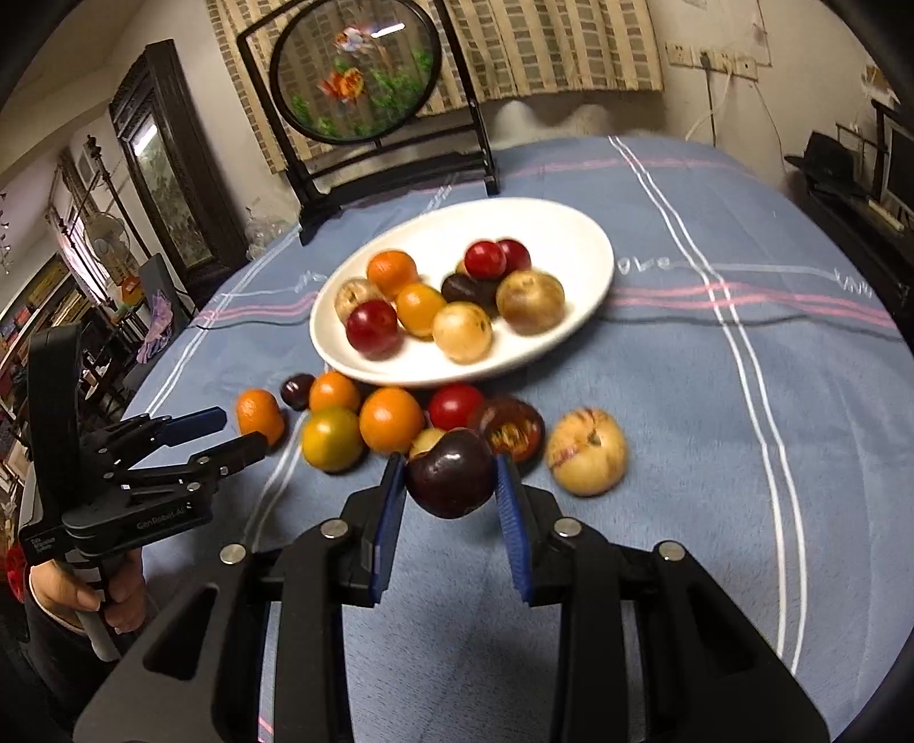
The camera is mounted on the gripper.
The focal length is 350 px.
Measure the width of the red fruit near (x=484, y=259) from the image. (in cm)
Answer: 3.0
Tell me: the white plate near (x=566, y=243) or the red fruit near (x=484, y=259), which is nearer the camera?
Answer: red fruit
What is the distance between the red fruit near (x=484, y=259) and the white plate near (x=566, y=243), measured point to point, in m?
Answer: 0.100
